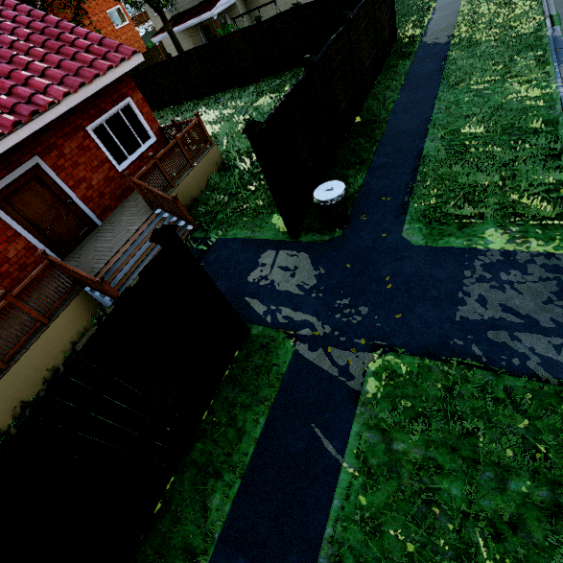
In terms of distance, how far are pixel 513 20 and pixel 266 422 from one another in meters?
15.8

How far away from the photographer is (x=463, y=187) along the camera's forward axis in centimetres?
649

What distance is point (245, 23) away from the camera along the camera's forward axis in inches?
909

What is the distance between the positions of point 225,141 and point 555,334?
12200 mm

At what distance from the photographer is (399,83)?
10.9m

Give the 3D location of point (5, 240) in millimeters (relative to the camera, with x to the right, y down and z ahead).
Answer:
(-6742, -1000, 7545)

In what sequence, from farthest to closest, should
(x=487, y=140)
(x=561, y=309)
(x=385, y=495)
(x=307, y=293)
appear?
(x=487, y=140), (x=307, y=293), (x=561, y=309), (x=385, y=495)

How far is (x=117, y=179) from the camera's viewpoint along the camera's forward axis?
9.86m

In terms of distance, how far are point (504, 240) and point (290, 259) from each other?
12.9 ft

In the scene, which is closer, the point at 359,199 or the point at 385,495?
the point at 385,495

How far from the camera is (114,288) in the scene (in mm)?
7452

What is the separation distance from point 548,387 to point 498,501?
149 cm

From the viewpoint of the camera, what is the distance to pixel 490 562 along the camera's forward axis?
9.61 ft

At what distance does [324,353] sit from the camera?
498cm

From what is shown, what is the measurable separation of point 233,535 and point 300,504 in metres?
0.93

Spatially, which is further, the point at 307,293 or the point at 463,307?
the point at 307,293

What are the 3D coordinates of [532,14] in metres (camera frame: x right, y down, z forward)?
(8.85, -9.37, 11.07)

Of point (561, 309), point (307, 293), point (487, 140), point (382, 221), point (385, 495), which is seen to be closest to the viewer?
point (385, 495)

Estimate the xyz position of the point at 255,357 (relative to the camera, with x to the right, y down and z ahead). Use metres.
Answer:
(-0.45, 1.34, 5.36)

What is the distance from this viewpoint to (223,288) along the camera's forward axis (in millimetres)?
6751

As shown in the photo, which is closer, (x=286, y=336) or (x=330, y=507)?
(x=330, y=507)

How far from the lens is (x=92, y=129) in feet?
30.0

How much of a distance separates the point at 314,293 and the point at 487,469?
11.7 feet
